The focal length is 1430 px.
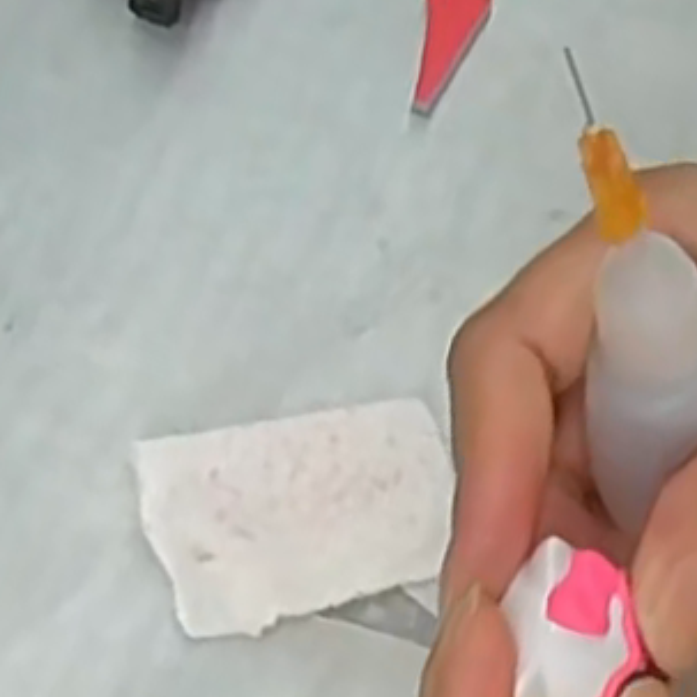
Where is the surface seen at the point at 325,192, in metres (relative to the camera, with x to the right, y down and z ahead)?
(-0.005, -0.035, 0.331)

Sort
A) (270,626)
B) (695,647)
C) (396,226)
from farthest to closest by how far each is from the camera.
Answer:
(396,226) → (270,626) → (695,647)

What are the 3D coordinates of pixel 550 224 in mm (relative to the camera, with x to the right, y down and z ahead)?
(45, -28, 320)

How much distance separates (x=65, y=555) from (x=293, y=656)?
0.054 meters

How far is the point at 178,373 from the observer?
31.5 cm

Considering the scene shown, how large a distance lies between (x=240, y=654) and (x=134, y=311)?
0.268ft

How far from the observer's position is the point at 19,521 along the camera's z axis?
0.306 m

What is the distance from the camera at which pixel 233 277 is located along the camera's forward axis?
32.2 cm

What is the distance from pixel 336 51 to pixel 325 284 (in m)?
0.061

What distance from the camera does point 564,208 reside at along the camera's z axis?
31.8 centimetres

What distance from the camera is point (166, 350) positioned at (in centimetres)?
31.8

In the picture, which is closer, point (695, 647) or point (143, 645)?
point (695, 647)

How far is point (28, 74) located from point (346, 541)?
5.53 inches

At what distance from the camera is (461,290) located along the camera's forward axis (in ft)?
1.030

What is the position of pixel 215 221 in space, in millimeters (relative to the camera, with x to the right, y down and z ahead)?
(-30, -28, 329)

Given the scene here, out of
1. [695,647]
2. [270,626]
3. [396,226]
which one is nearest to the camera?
[695,647]

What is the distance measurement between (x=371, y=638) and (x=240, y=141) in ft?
0.399

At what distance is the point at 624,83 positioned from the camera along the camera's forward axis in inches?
13.01

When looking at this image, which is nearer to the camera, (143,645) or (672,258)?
(672,258)

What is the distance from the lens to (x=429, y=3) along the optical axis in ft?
1.120

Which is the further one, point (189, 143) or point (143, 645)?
point (189, 143)

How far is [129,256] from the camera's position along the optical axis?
0.327m
